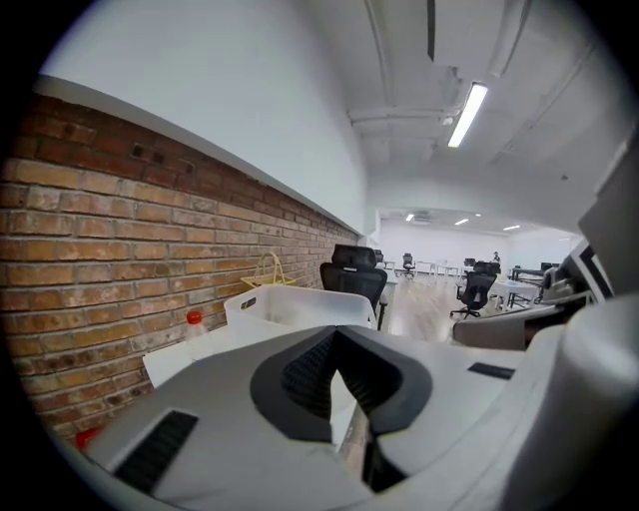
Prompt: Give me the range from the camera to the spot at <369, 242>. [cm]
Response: About 336.6cm from the camera.

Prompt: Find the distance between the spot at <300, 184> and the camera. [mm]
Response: 778mm or so.

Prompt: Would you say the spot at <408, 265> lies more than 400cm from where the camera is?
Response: Yes.

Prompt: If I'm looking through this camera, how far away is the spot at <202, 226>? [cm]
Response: I'd estimate 45.2cm.

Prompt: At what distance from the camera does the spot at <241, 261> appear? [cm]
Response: Somewhere near 63.6cm.

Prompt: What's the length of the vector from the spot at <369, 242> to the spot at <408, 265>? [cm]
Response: Straight line: 257.1cm.

